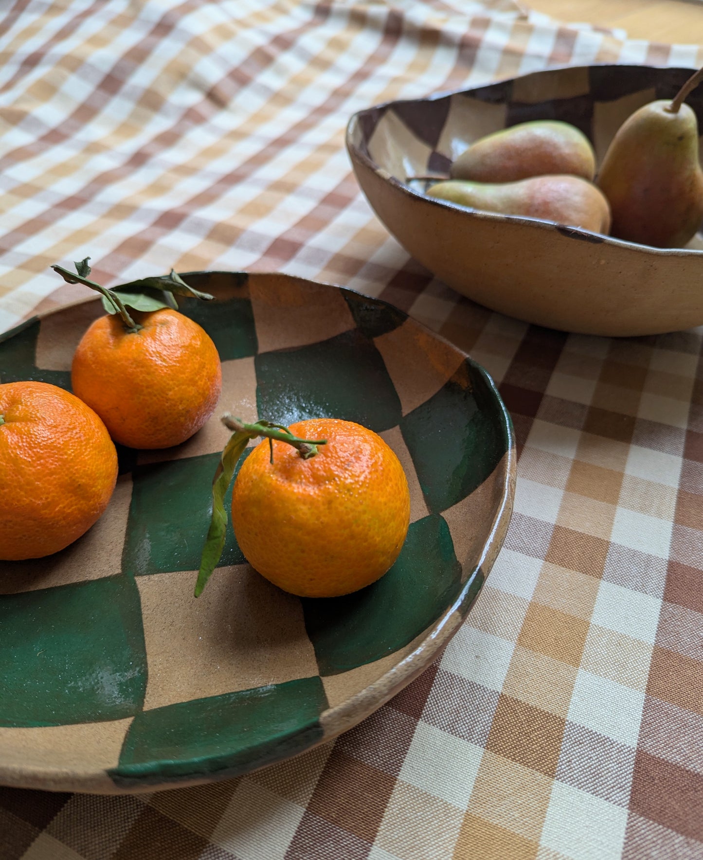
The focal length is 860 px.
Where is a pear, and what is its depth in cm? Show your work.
Location: (533, 200)
Opposite edges: (430, 189), (609, 210)
Size in the image = √((609 - 430)² + (210 - 189)²) = 180 px
Physical size ≈ 9.7 cm
Depth = focal length × physical size / size in the image = 860 × 9.7 / 180 = 46.3 cm
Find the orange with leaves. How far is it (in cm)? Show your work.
Location: (312, 506)
Opposite edges: (213, 497), (408, 514)
Size in the image = √((408 - 213)² + (514 - 497)²) = 196 px
Physical size ≈ 7.3 cm
Depth = focal length × physical size / size in the image = 860 × 7.3 / 196 = 32.0 cm
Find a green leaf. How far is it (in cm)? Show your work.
Location: (219, 508)
Opposite edges: (199, 595), (238, 430)
Size in the image = √((238 - 199)² + (595 - 430)²) = 170 px
Physical size ≈ 6.1 cm
Depth = focal length × physical size / size in the image = 860 × 6.1 / 170 = 30.9 cm
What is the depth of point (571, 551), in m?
0.391
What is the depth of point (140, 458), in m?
0.416
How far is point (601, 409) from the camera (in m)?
0.459
